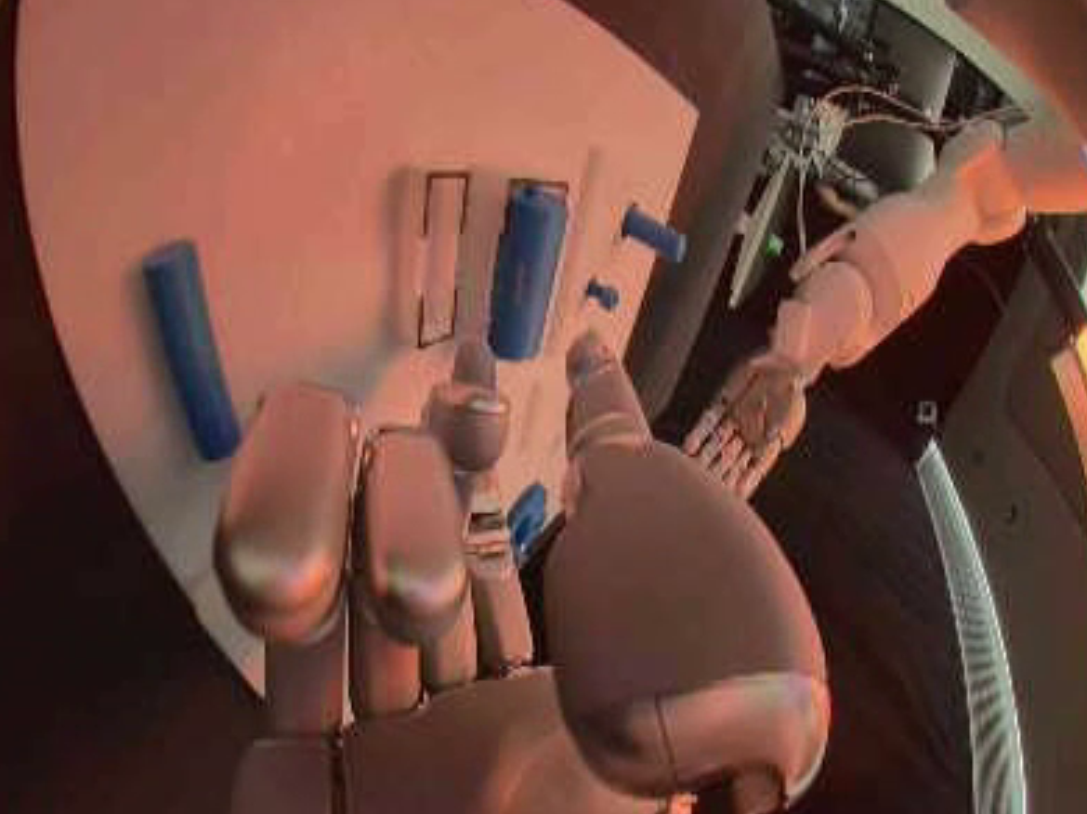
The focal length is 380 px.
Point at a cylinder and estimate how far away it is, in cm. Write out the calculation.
Location: (525, 266)
Endpoints: (497, 267), (555, 277)
Span in the image = √((555 - 497)² + (277 - 267)²) = 59 px
Actual span ≈ 2.5 cm
Distance from the camera = focal length × actual span / span in the image = 380 × 2.5 / 59 = 16.1 cm
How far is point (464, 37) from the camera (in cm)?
10.0
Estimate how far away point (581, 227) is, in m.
0.205
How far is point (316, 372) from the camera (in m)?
0.123
